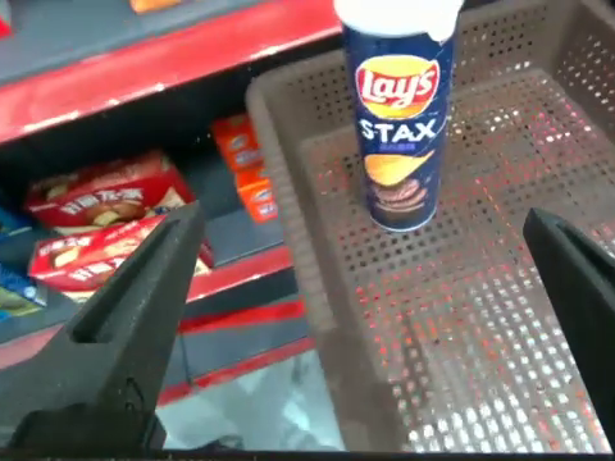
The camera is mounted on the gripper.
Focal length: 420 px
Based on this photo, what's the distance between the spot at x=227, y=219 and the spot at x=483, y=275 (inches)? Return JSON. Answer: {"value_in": 21.1}
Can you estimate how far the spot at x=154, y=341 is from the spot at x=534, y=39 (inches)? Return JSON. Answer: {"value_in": 19.5}
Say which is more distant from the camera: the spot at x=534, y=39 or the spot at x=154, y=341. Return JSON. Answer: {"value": "spot at x=534, y=39"}
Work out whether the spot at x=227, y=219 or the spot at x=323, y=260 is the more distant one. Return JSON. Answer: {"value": "spot at x=227, y=219"}
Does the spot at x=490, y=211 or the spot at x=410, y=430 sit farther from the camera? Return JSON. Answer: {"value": "spot at x=490, y=211"}
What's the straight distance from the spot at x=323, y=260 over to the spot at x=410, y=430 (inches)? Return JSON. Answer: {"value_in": 5.8}
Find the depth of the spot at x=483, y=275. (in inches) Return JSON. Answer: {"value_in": 14.3}
